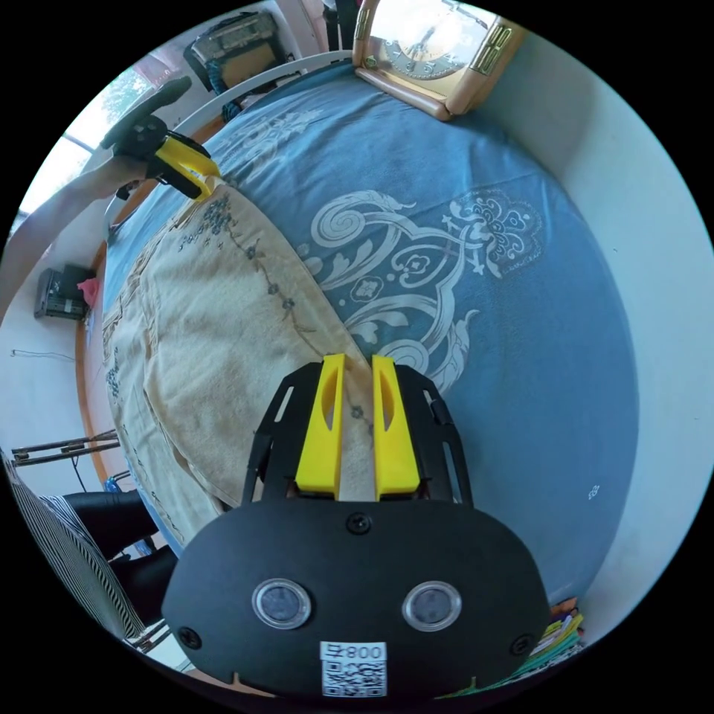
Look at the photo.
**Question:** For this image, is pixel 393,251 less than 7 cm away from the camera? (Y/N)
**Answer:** N

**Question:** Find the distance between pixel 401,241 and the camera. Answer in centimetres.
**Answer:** 16.9 cm

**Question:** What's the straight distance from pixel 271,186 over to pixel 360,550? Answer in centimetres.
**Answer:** 32.6 cm

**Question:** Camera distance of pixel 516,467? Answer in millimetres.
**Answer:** 150 mm

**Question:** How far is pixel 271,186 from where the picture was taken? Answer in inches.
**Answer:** 7.5 in

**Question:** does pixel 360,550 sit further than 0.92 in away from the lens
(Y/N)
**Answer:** Y

